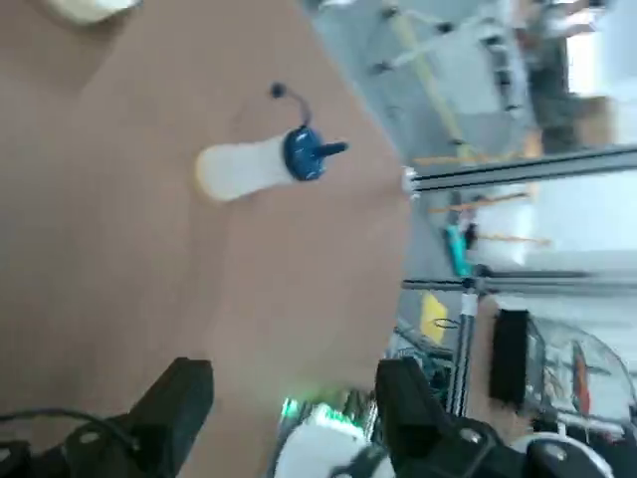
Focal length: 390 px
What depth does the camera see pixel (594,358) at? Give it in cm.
Around 138.8 cm
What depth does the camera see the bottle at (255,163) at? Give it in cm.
Around 40.7 cm
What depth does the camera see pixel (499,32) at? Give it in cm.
Around 222.6 cm
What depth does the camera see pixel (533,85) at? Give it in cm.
Around 237.8 cm
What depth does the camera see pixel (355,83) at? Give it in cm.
Around 226.4 cm
